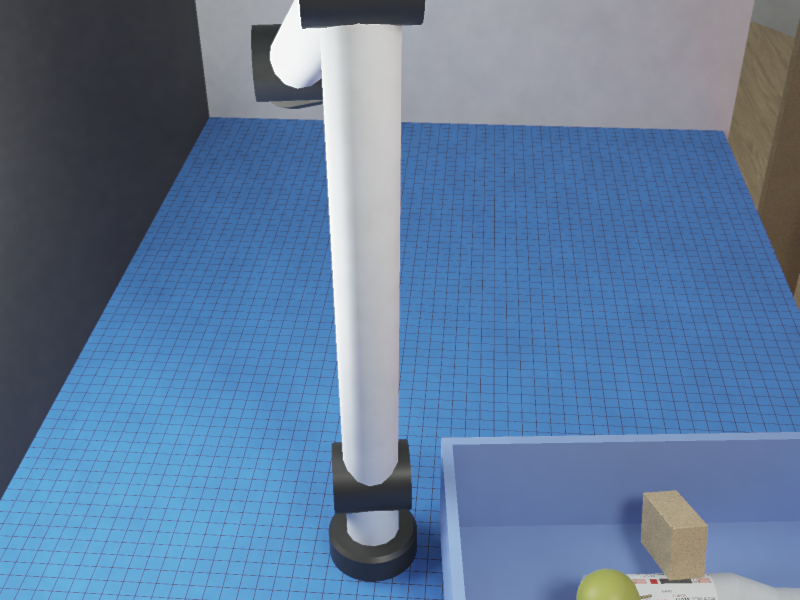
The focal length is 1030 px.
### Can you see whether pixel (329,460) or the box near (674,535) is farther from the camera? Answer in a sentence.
Of pixel (329,460) and the box near (674,535), the camera is farther from pixel (329,460).

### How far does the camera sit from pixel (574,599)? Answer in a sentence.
In camera coordinates, pixel (574,599) has a depth of 39.4 inches.

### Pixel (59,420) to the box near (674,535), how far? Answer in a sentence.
The 3D distance between pixel (59,420) and the box near (674,535) comes to 28.6 inches.

